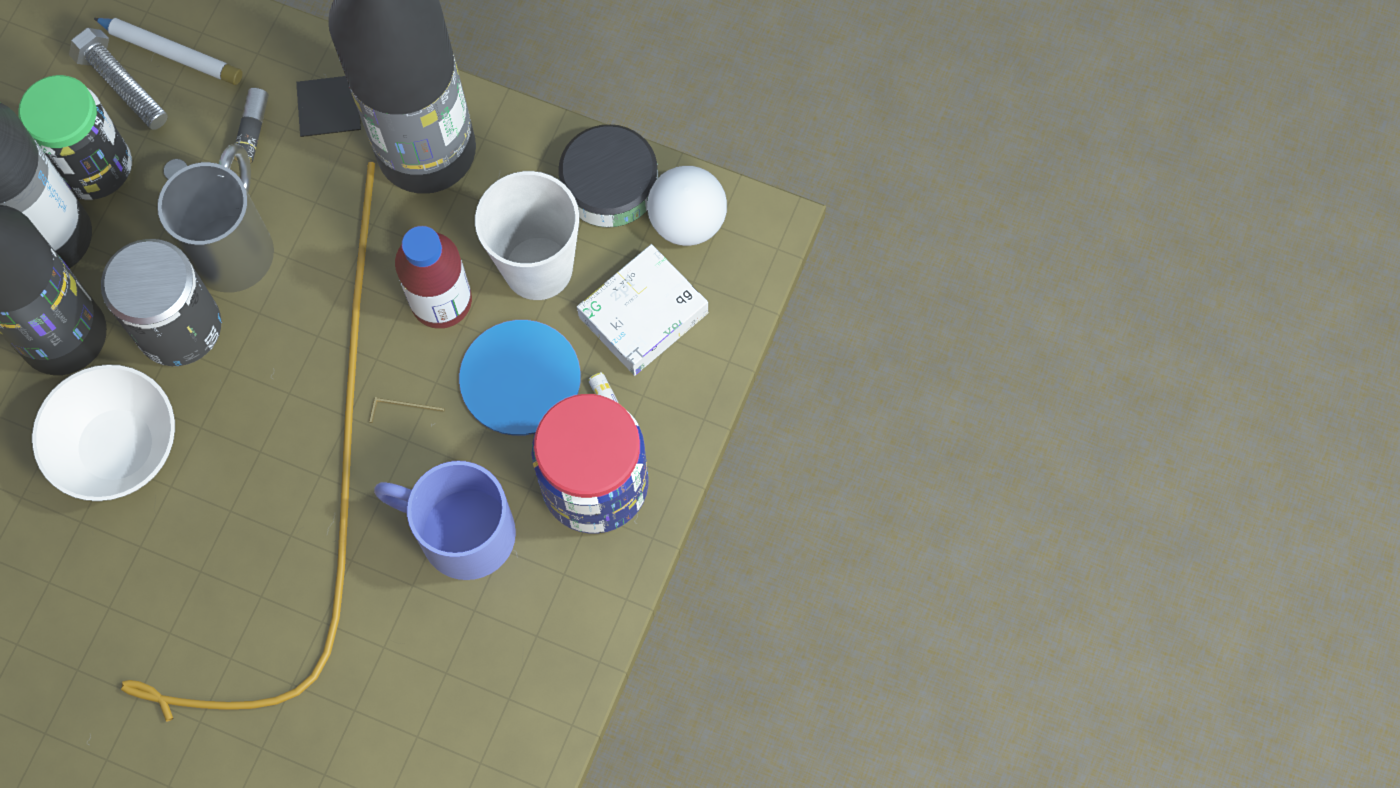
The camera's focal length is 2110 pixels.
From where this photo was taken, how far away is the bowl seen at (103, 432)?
5.8 feet
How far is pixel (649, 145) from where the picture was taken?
5.9 feet
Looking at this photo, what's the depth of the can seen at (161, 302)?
5.5 feet
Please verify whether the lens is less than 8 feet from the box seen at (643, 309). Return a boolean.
True
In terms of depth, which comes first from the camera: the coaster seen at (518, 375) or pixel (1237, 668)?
The coaster seen at (518, 375)
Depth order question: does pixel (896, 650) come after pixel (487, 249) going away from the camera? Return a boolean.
True
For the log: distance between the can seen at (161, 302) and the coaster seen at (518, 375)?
1.0 feet
